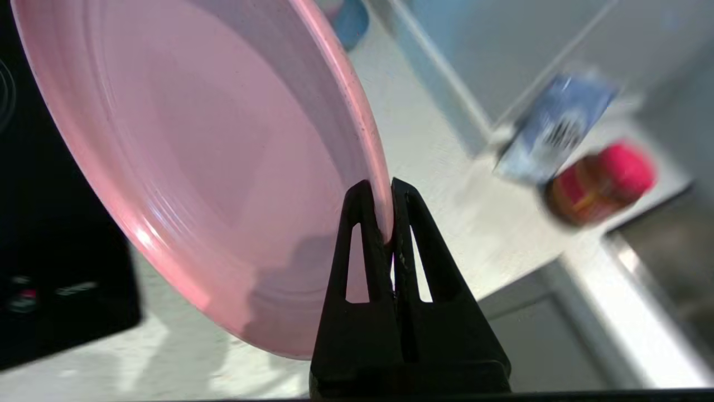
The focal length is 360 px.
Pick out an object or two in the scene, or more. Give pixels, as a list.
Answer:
- black panel [49,235]
- large pink plate [194,156]

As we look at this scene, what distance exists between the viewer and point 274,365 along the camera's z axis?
0.306m

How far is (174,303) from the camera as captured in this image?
307 millimetres

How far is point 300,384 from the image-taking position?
305 mm
